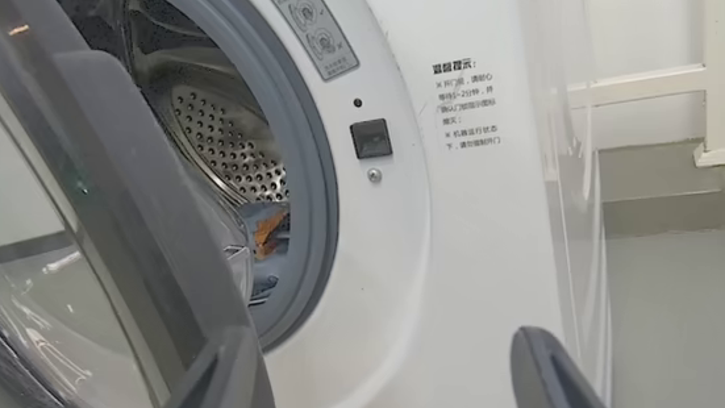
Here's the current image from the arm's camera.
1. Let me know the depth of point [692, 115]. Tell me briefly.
The camera is 945 mm from point [692, 115].
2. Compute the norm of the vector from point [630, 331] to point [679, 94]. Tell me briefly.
Around 375 mm, point to point.
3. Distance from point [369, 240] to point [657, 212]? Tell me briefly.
652 mm or so.
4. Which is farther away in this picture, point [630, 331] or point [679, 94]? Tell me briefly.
Point [679, 94] is further away.
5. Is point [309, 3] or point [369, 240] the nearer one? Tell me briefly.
Looks like point [309, 3].
